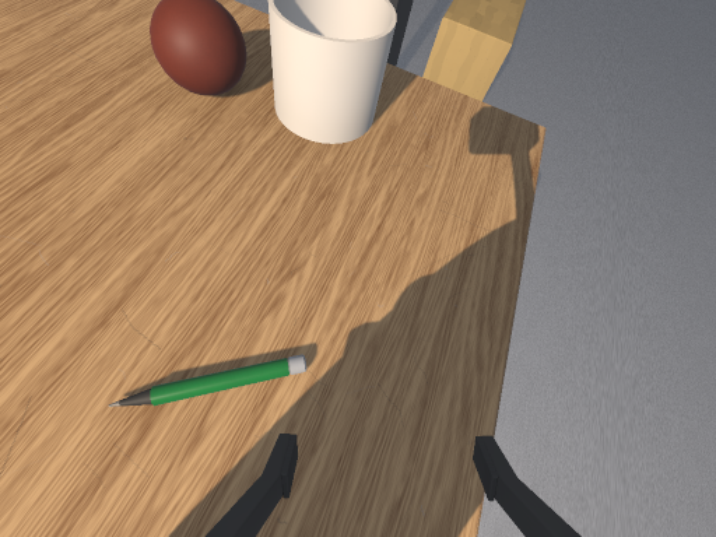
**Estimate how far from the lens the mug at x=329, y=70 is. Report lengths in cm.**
22.3 centimetres.

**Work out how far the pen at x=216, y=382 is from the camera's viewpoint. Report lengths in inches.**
6.7 inches.

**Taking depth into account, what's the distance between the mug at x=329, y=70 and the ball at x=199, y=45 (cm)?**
9.3 centimetres.

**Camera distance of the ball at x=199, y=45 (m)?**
0.230 metres.

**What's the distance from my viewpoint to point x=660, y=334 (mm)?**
1118 millimetres.

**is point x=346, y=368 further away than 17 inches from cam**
No.

